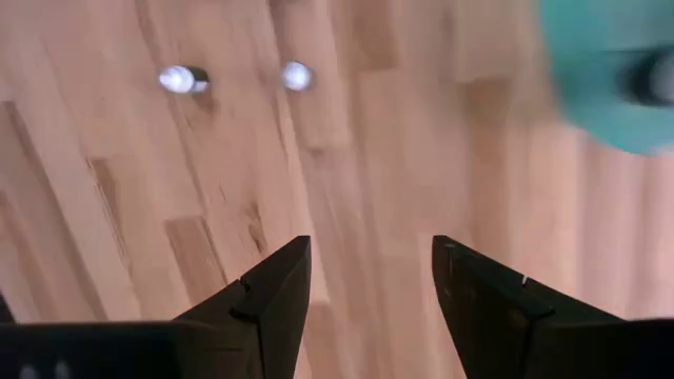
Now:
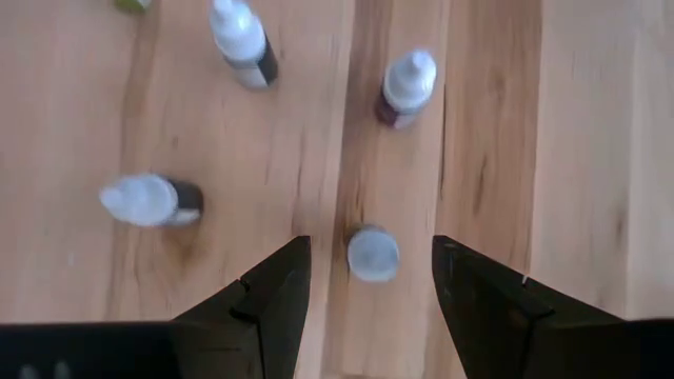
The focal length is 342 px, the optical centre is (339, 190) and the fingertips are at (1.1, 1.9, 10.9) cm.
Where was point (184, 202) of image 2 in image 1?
[198, 78]
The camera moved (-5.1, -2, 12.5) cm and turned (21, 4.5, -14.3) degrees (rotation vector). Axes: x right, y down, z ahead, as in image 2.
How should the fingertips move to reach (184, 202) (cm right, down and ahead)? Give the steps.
Match in image 1: (198, 78)
Lens distortion: small, but there's too little parallax to triangulate reliably
Estimated depth ~ 13.1 cm
Right of the camera = (x - centre x) * depth / focal length = (184 - 339) * 13.1 / 342 = -5.9 cm
Down from the camera = (y - centre y) * depth / focal length = (202 - 190) * 13.1 / 342 = 0.5 cm
Offset = (right, down, depth) - fingertips = (-5.9, 0.5, 13.1) - (1.1, 1.9, 10.9) = (-7.0, -1.4, 2.2) cm
Between the fingers? no
